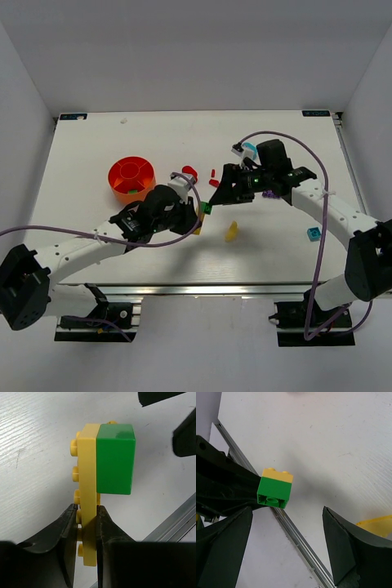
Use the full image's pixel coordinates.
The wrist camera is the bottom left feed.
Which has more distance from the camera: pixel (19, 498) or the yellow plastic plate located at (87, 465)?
pixel (19, 498)
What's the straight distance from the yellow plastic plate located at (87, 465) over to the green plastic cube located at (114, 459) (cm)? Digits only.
1.5
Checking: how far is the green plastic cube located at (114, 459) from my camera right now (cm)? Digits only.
10.0
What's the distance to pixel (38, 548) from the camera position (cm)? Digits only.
6.7
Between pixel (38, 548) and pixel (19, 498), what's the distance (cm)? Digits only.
18.4
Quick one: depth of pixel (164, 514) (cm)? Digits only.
33.9
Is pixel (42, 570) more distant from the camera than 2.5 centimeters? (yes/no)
Yes
